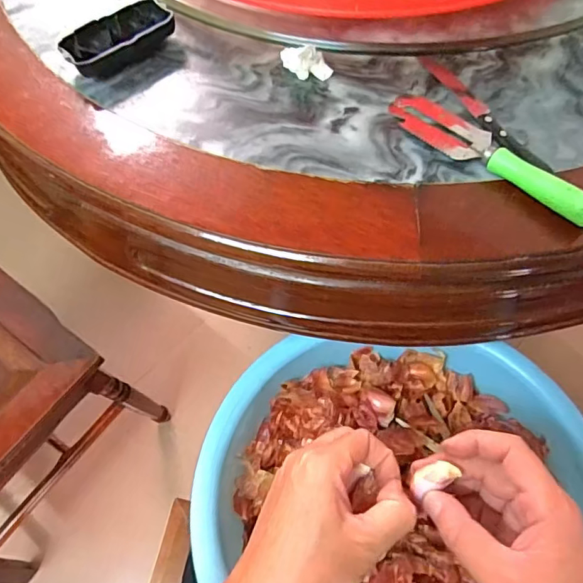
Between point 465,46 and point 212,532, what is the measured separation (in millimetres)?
489

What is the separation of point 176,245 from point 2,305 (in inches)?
19.06

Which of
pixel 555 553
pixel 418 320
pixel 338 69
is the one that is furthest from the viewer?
pixel 338 69

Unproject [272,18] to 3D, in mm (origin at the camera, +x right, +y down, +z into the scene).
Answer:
(-19, -280, 505)

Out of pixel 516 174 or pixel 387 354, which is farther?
pixel 387 354

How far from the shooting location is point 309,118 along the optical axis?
0.449 meters

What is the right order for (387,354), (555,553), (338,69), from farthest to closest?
(387,354)
(338,69)
(555,553)

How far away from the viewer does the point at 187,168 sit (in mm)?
427

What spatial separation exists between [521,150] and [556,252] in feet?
0.327

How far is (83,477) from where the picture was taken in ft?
3.403

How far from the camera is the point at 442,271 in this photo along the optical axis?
14.63 inches

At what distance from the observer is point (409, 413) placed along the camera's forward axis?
0.480 meters

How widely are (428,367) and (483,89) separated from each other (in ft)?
0.908

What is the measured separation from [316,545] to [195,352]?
91.6 centimetres

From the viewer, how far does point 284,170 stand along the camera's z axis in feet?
1.377

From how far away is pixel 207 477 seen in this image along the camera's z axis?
1.382 feet

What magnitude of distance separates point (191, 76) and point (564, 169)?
0.358 m

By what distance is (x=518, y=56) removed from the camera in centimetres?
47.6

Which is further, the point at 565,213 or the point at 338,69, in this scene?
the point at 338,69

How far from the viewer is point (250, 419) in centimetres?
47.6

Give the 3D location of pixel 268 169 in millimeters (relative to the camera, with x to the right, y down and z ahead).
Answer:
(-19, -104, 421)

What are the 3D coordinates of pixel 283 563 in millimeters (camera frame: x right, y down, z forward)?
(-4, 150, 271)
